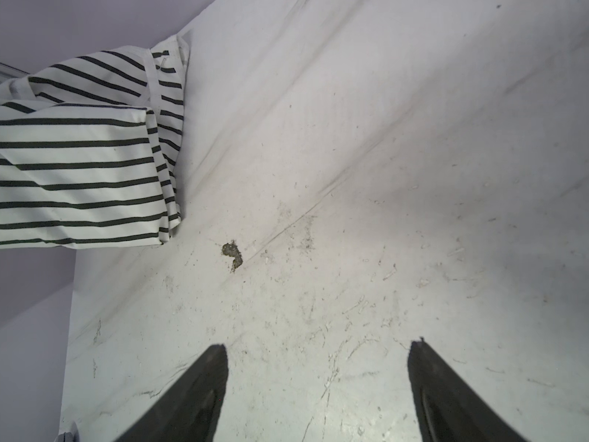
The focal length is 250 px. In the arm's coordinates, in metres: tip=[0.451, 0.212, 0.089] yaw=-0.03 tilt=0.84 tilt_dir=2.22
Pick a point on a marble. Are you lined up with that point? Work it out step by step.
Marble: pixel (426, 158)
Where the gripper would land if it went straight down: (382, 322)
Gap right in the picture ≈ 0.031 m
Gap up in the picture ≈ 0.090 m
Picture right, in the arm's axes = (cos(yaw), sin(yaw)) = (cos(-0.03), sin(-0.03)) = (1.000, -0.030)
Picture up, in the arm's axes = (-sin(yaw), cos(yaw)) = (0.030, 1.000)
Move = gap right * picture right + gap up * picture up = 0.031 * (1.000, -0.030) + 0.090 * (0.030, 1.000) = (0.034, 0.089) m
Goal = tip + move = (0.451, 0.212) + (0.034, 0.089) = (0.485, 0.301) m
Length of the move = sqrt(0.034^2 + 0.089^2) = 0.095 m
Lined up (within 0.02 m)? 0.095 >= 0.02, so no
